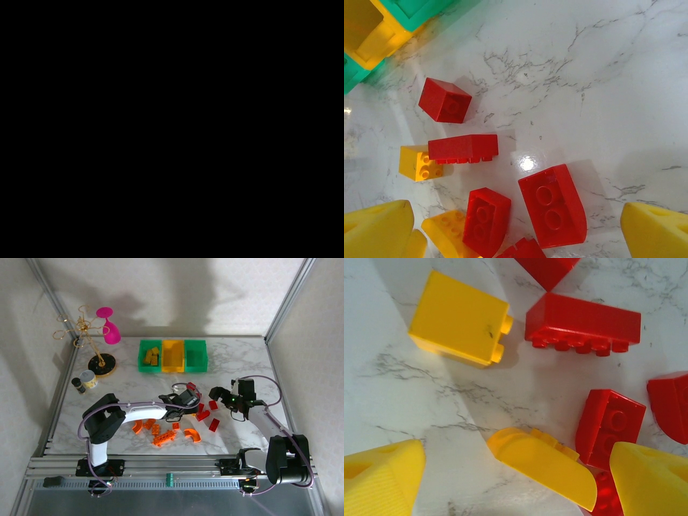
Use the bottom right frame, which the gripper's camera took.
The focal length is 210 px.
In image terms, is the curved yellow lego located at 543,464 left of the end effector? no
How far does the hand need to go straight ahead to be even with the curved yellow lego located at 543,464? 0.5 centimeters
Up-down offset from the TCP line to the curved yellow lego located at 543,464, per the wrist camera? 1.5 centimeters down
